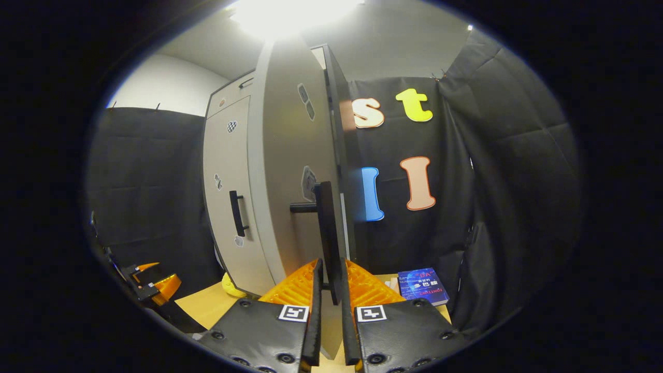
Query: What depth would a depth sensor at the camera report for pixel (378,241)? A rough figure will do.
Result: approximately 0.77 m
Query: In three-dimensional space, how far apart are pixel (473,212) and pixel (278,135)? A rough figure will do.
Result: approximately 0.95 m
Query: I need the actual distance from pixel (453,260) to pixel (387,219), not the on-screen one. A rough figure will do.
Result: approximately 0.49 m
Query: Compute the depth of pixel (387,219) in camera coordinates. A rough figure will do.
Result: approximately 0.76 m
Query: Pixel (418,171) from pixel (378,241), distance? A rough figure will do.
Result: approximately 0.44 m
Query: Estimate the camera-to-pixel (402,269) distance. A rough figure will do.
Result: approximately 0.75 m
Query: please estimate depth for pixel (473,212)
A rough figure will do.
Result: approximately 0.63 m
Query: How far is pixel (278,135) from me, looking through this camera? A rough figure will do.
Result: approximately 0.15 m
